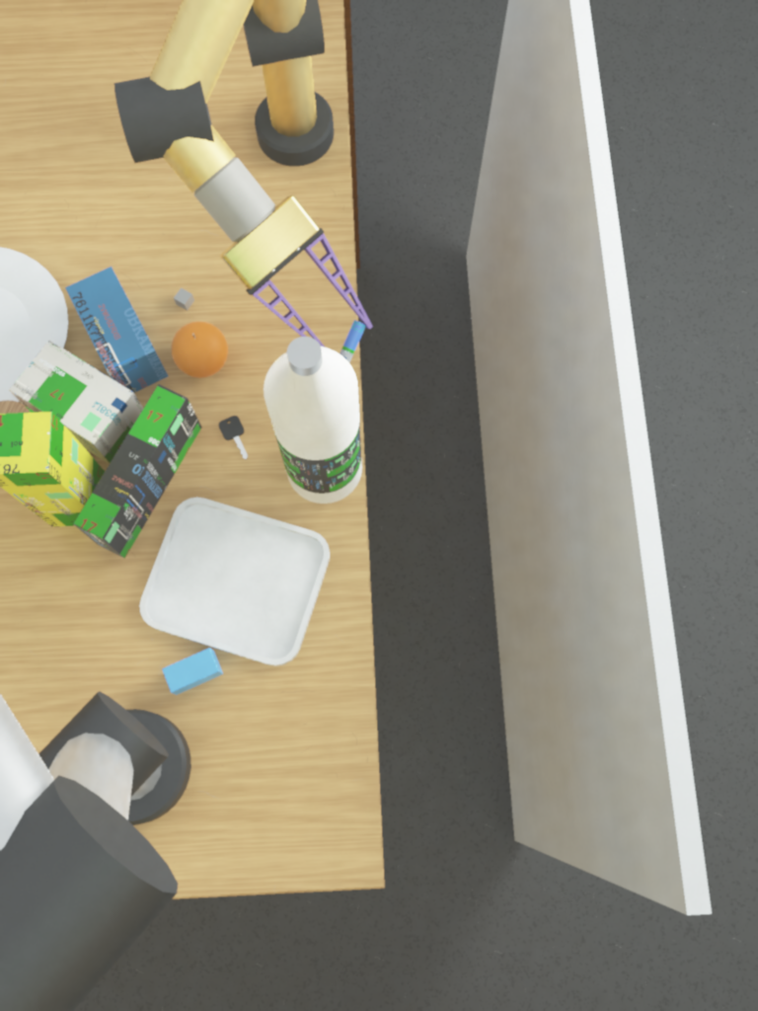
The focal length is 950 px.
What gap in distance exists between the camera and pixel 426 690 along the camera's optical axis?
183.8cm

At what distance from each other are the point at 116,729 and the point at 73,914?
38.7 cm

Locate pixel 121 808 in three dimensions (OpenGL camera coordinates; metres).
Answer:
(-0.174, -0.205, -0.646)

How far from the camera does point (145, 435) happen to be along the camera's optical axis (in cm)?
102.8

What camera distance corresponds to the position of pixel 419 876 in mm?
1745

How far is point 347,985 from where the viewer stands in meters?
1.69

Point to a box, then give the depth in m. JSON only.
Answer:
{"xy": [116, 331], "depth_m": 1.084}

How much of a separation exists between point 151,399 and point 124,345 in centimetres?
8.6

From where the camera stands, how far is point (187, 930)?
1719 millimetres

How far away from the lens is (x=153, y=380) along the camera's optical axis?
3.732 feet

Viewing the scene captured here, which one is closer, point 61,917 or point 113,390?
point 61,917

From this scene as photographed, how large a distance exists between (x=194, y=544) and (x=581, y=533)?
0.44 metres

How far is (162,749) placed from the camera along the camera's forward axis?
88.5 cm

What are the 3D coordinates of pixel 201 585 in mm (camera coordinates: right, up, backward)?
(-199, -91, -1073)

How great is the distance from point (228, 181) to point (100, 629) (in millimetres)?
501

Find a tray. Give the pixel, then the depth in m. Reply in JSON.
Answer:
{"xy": [236, 581], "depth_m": 1.075}

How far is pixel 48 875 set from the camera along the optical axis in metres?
0.46

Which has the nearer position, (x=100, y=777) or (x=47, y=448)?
(x=100, y=777)

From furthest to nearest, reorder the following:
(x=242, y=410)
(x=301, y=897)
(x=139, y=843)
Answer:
1. (x=301, y=897)
2. (x=242, y=410)
3. (x=139, y=843)
